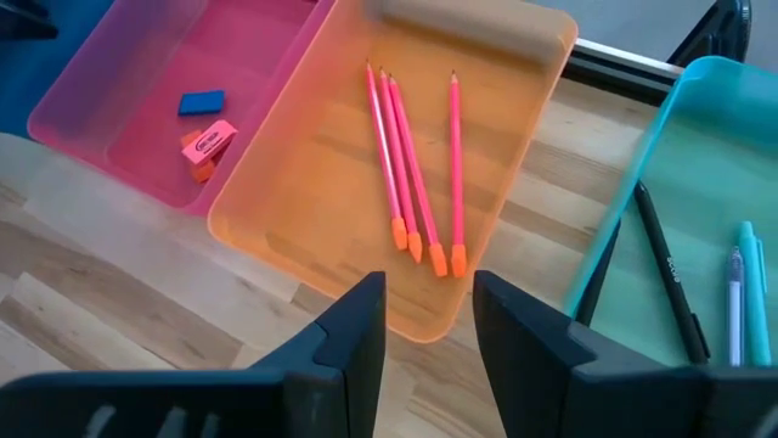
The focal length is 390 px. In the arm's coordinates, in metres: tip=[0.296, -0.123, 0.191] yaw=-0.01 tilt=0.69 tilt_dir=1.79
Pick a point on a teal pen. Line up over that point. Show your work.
Teal pen: pixel (749, 243)
Where the gripper would land: (458, 324)
Error right in the image ~ 0.209 m
Error up in the image ~ 0.054 m
Image right, in the arm's axes = (cos(yaw), sin(yaw)) = (cos(-0.01), sin(-0.01)) = (1.000, -0.010)
Image up, in the arm's axes = (-sin(yaw), cos(yaw)) = (0.010, 1.000)
Move = error right * image right + error up * image up = 0.209 * (1.000, -0.010) + 0.054 * (0.010, 1.000) = (0.210, 0.052) m
Goal = tip + move = (0.296, -0.123) + (0.210, 0.052) = (0.506, -0.071) m
Length of the move = sqrt(0.210**2 + 0.052**2) = 0.216 m
Lined up before moving (within 0.02 m)? 0.216 >= 0.02, so no
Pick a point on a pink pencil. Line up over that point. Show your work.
Pink pencil: pixel (398, 224)
Where the gripper would land: (458, 324)
Error right in the image ~ -0.045 m
Error up in the image ~ 0.079 m
Image right, in the arm's axes = (cos(yaw), sin(yaw)) = (cos(-0.01), sin(-0.01)) = (1.000, -0.010)
Image up, in the arm's axes = (-sin(yaw), cos(yaw)) = (0.010, 1.000)
Move = error right * image right + error up * image up = -0.045 * (1.000, -0.010) + 0.079 * (0.010, 1.000) = (-0.044, 0.079) m
Goal = tip + move = (0.296, -0.123) + (-0.044, 0.079) = (0.252, -0.044) m
Length of the move = sqrt((-0.044)**2 + 0.079**2) = 0.090 m
Lined up before moving (within 0.02 m)? 0.090 >= 0.02, so no
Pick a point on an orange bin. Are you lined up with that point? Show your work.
Orange bin: pixel (300, 207)
Where the gripper would land: (458, 324)
Error right in the image ~ -0.133 m
Error up in the image ~ 0.100 m
Image right, in the arm's axes = (cos(yaw), sin(yaw)) = (cos(-0.01), sin(-0.01)) = (1.000, -0.010)
Image up, in the arm's axes = (-sin(yaw), cos(yaw)) = (0.010, 1.000)
Move = error right * image right + error up * image up = -0.133 * (1.000, -0.010) + 0.100 * (0.010, 1.000) = (-0.132, 0.101) m
Goal = tip + move = (0.296, -0.123) + (-0.132, 0.101) = (0.164, -0.022) m
Length of the move = sqrt((-0.132)**2 + 0.101**2) = 0.166 m
Lined up (within 0.02 m)? 0.166 >= 0.02, so no
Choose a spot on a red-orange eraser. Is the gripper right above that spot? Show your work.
Red-orange eraser: pixel (457, 250)
Where the gripper would land: (458, 324)
Error right in the image ~ 0.001 m
Error up in the image ~ 0.056 m
Image right, in the arm's axes = (cos(yaw), sin(yaw)) = (cos(-0.01), sin(-0.01)) = (1.000, -0.010)
Image up, in the arm's axes = (-sin(yaw), cos(yaw)) = (0.010, 1.000)
Move = error right * image right + error up * image up = 0.001 * (1.000, -0.010) + 0.056 * (0.010, 1.000) = (0.002, 0.056) m
Goal = tip + move = (0.296, -0.123) + (0.002, 0.056) = (0.298, -0.067) m
Length of the move = sqrt(0.002**2 + 0.056**2) = 0.056 m
Lined up (within 0.02 m)? 0.056 >= 0.02, so no
